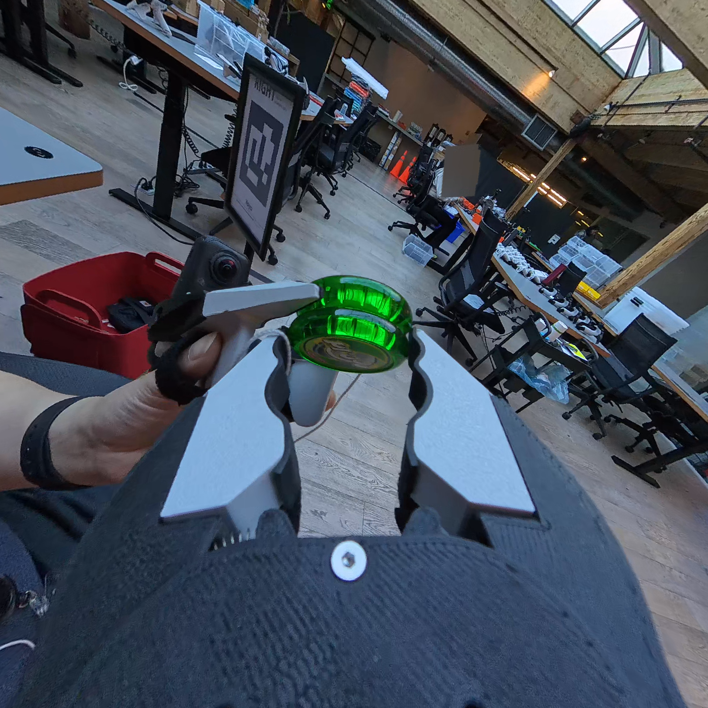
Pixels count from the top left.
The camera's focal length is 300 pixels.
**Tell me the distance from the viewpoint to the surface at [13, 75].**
2.09 m.

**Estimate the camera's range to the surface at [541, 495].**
0.06 m.

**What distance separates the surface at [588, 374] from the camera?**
2.85 m.

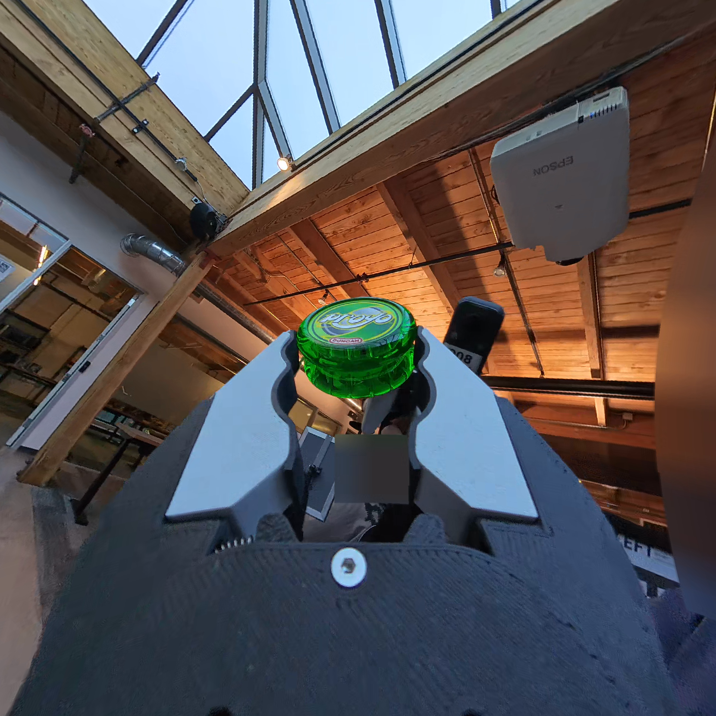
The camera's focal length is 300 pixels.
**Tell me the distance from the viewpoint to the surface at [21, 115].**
3.47 m.

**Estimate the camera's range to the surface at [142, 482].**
0.07 m.

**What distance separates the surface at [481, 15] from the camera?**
2.21 m.

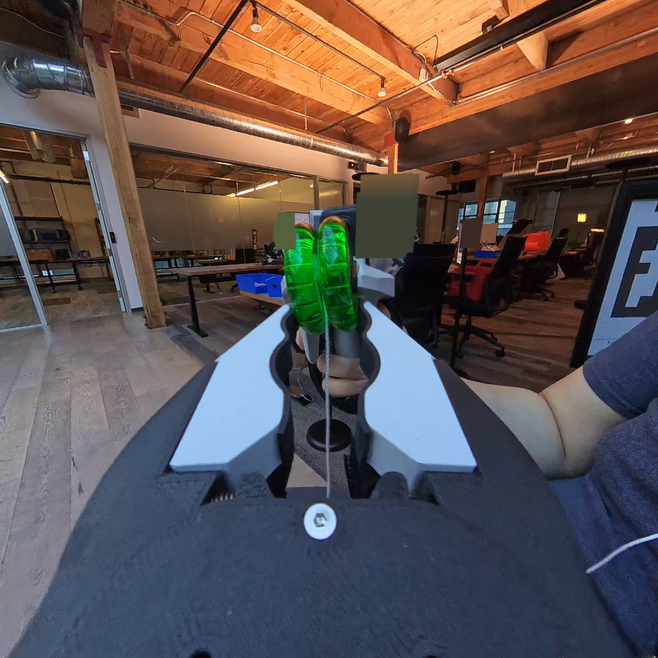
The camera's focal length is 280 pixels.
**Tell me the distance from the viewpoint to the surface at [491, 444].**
0.07 m.

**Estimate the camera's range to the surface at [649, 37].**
3.12 m.

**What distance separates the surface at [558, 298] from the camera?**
4.63 m.

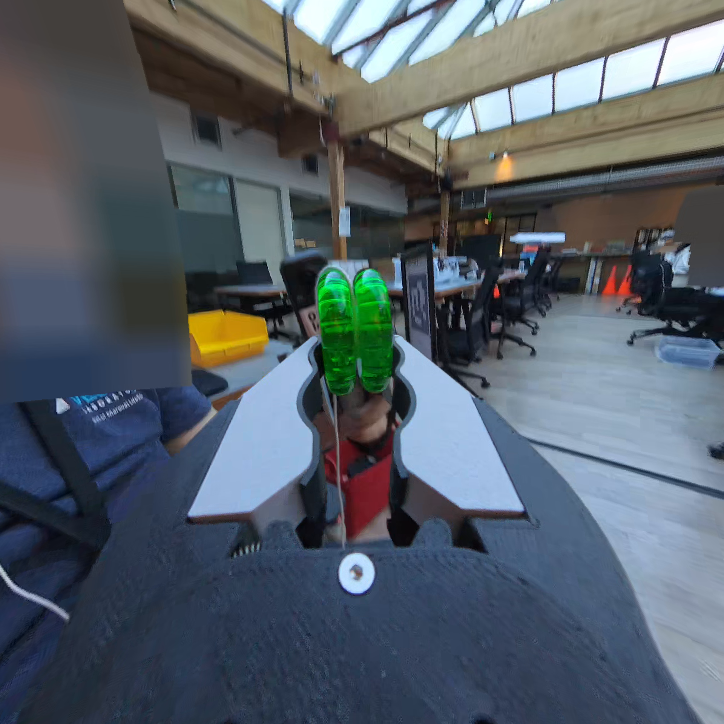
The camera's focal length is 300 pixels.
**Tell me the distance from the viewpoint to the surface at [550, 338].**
3.92 m.

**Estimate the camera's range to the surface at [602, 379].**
2.56 m.

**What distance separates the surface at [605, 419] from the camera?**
1.94 m.

